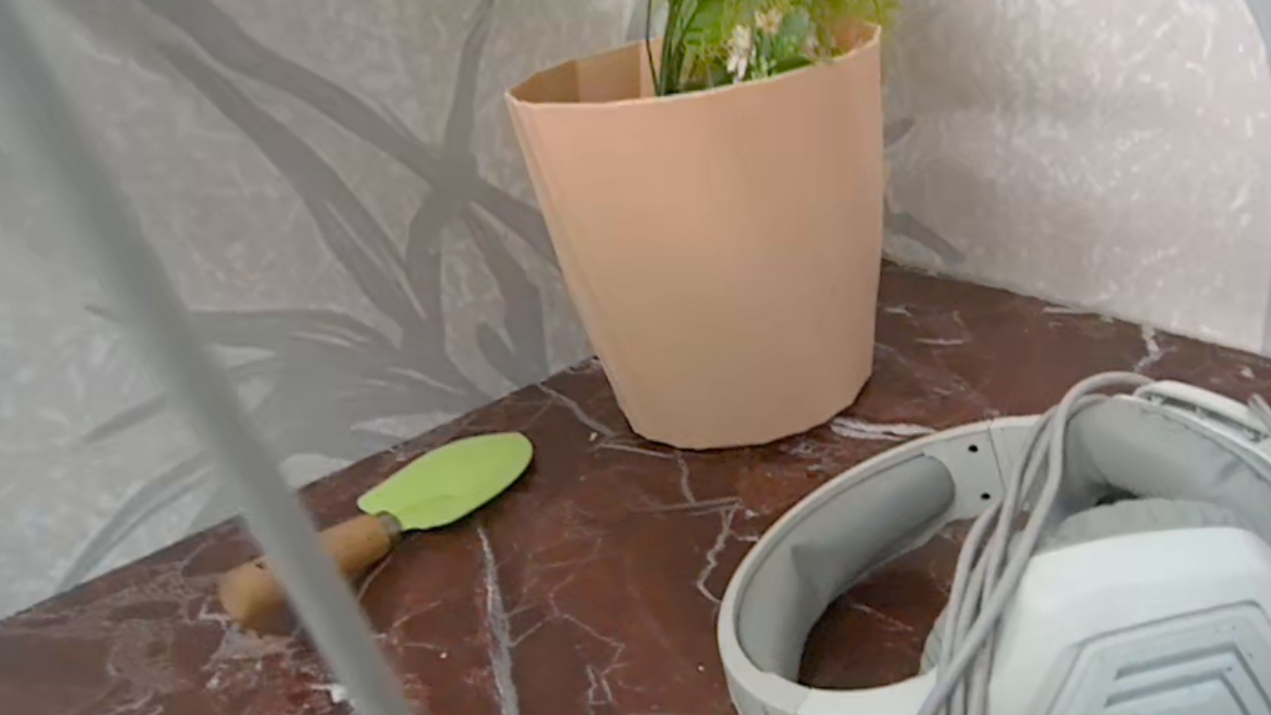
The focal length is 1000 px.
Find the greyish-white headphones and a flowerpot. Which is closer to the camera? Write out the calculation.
Greyish-white headphones: pixel (1137, 687), depth ≈ 25.4 cm
Flowerpot: pixel (712, 199), depth ≈ 46.3 cm
Comparison: 25.4 < 46.3
Closer to the camera: greyish-white headphones
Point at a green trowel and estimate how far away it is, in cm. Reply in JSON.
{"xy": [446, 483], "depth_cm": 55.3}
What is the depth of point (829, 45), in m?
0.533
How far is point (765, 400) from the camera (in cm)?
53.1
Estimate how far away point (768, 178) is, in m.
0.465
